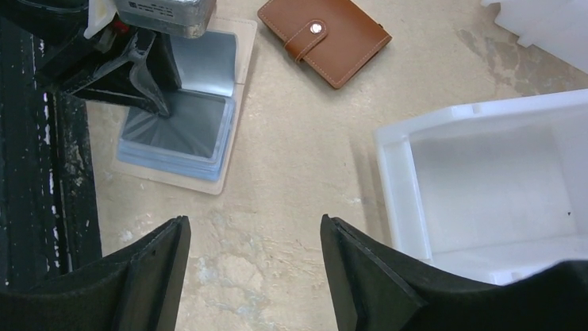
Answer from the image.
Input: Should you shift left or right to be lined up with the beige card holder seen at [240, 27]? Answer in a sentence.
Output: Aligning the TCP with the beige card holder seen at [240, 27] requires a shift to the left.
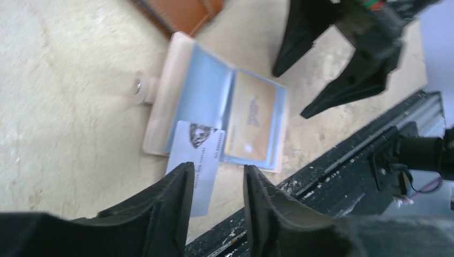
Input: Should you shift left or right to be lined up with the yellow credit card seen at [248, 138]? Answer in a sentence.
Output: Aligning the TCP with the yellow credit card requires a shift to the right.
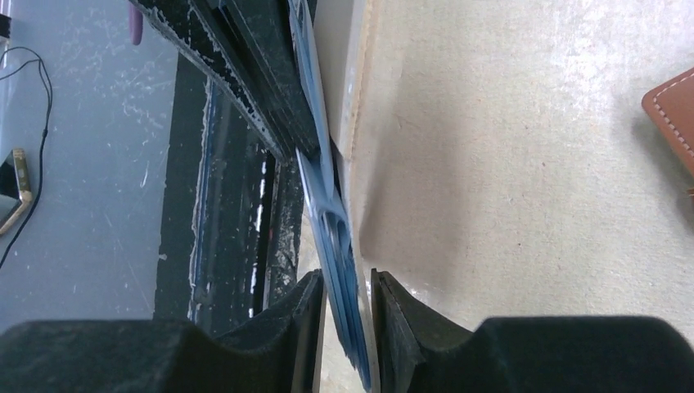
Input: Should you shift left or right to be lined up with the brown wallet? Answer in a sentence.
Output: Aligning the TCP with the brown wallet requires a shift to the right.
